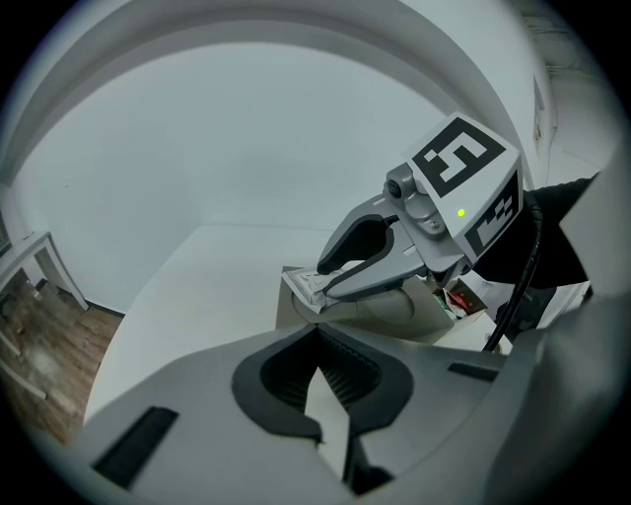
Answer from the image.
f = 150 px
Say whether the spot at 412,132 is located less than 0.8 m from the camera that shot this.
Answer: yes
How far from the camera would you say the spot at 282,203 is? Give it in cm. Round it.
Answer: about 44 cm
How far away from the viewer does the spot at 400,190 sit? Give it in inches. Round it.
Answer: about 4 in
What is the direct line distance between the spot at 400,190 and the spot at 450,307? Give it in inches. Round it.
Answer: about 13 in
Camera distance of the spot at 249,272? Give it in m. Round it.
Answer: about 0.28 m
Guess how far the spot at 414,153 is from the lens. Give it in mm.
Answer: about 97 mm
